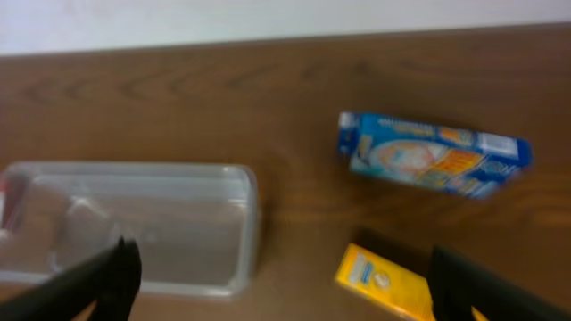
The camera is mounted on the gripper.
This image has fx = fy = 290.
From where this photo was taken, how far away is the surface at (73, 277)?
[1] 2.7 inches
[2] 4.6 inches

[1]

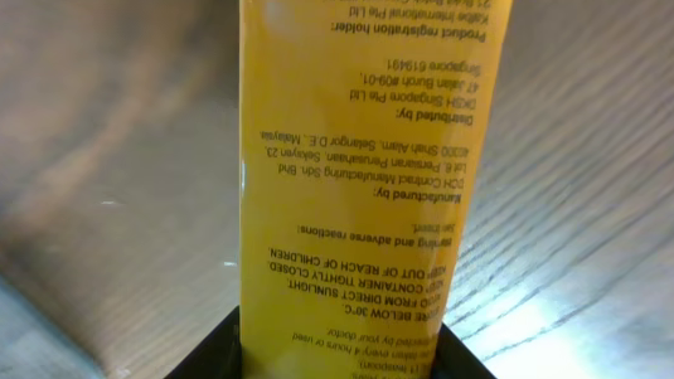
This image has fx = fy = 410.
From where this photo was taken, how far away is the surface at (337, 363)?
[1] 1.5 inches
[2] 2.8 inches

[2]

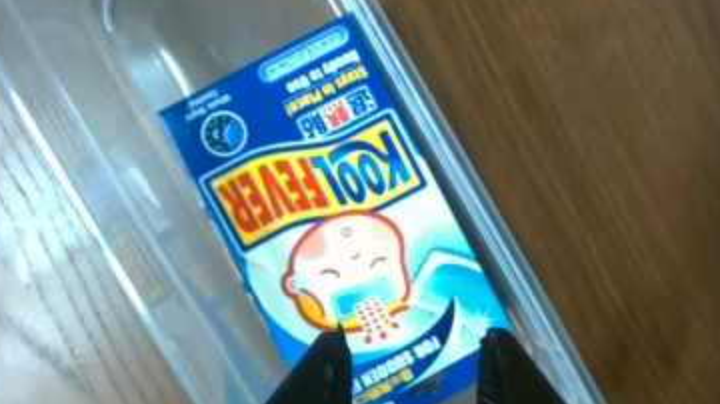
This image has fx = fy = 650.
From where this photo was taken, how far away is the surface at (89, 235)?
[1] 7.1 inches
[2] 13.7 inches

[2]

